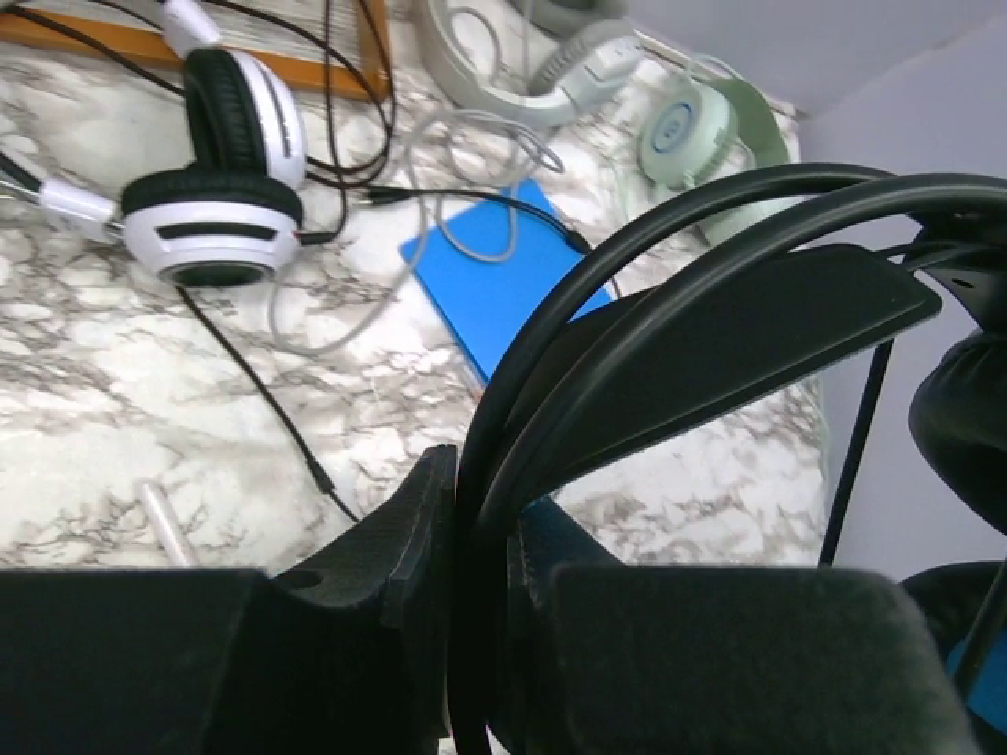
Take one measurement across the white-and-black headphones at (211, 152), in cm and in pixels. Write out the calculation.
Physical span ≈ 13.7 cm
Endpoints: (140, 262), (266, 69)
Span in the image = sqrt((266 - 140)^2 + (262 - 69)^2) = 230 px
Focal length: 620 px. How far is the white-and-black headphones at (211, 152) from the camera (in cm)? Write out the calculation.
Distance from the camera = focal length * physical span / span in the image = 620 * 13.7 / 230 = 36.9 cm
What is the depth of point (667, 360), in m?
0.107
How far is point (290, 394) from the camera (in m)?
0.442
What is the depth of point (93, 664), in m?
0.031
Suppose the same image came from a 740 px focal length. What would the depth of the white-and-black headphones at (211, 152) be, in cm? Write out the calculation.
Distance from the camera = focal length * physical span / span in the image = 740 * 13.7 / 230 = 44.1 cm
